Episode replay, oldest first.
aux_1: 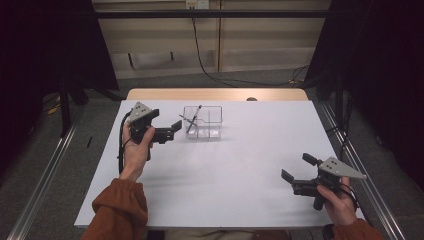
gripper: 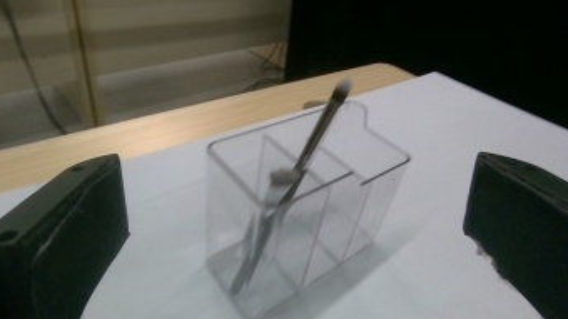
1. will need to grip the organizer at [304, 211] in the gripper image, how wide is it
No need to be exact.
6 inches
